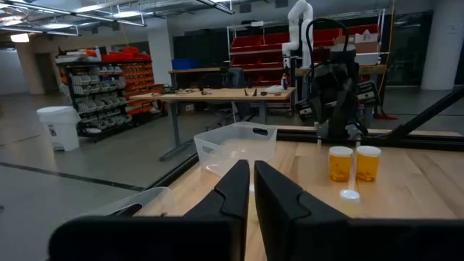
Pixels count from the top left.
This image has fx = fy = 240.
Operator: Please find the distance between the white cap @ (350, 196) and the gripper's fingertips. Report lengths in millimeters. Reply in plain English.
Robot: Distance from the fingertips to the white cap @ (350, 196): 412 mm.
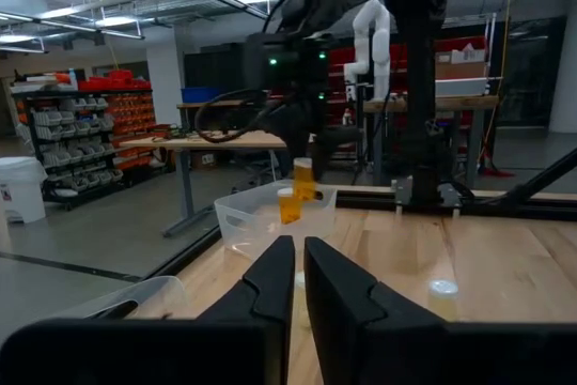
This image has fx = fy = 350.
Operator: Please find the distance between the white cap @ (442, 288) and the gripper's fingertips. Report lengths in millimeters. Reply in plain English.
Robot: Distance from the fingertips to the white cap @ (442, 288): 291 mm.
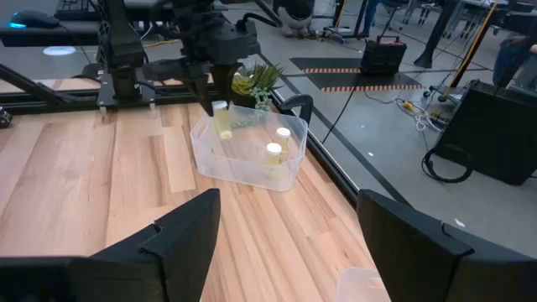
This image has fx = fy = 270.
Operator: Please find the distance between the white cap @ (273, 147) and the gripper's fingertips. Report lengths in millimeters. Reply in plain English.
Robot: Distance from the fingertips to the white cap @ (273, 147): 372 mm.
